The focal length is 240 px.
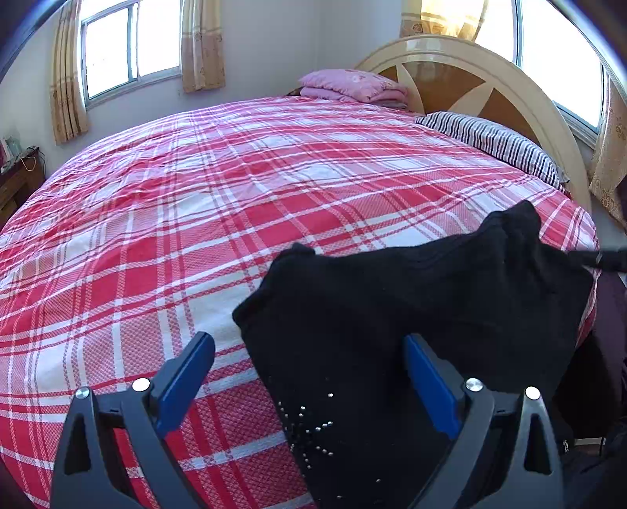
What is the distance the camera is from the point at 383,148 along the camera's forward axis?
0.415 m

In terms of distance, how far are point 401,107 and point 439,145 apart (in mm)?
829

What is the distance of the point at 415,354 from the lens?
3.63 inches

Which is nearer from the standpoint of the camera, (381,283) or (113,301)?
(381,283)

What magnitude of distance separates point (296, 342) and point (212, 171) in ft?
0.978

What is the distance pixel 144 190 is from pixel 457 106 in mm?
1361

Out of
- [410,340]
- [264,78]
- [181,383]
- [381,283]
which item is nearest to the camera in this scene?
[181,383]

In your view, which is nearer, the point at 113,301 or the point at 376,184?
the point at 113,301

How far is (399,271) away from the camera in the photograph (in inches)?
5.08

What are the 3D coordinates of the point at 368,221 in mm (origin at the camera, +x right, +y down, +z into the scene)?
(61, -44, 224)

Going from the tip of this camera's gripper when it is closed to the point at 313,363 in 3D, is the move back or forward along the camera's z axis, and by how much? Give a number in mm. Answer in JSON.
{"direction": "back", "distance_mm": 26}

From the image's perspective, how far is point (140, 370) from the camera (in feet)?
0.369

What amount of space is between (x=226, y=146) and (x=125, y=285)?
346mm

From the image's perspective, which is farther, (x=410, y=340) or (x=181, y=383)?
(x=410, y=340)

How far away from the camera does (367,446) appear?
0.082 meters

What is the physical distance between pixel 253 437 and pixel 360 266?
107 millimetres

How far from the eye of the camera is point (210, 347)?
10.4cm

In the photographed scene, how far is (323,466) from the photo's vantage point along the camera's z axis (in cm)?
8.1

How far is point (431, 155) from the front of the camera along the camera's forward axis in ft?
1.384

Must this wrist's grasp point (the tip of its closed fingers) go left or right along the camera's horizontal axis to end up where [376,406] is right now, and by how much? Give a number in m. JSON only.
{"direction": "right", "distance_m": 0.033}

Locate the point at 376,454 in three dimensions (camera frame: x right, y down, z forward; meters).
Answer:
(0.032, 0.085, 0.080)

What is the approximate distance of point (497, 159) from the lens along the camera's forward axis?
0.541 meters

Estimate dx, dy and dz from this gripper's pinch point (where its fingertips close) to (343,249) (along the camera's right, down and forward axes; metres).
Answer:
(0.032, -0.049, 0.067)

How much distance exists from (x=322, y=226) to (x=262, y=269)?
2.86 inches

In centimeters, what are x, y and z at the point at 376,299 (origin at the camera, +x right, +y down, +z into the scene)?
(3.6, 1.7, 11.9)

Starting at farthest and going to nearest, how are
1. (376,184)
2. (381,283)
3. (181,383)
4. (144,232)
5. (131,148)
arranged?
(131,148) → (376,184) → (144,232) → (381,283) → (181,383)

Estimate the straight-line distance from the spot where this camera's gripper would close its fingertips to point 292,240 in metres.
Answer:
0.092
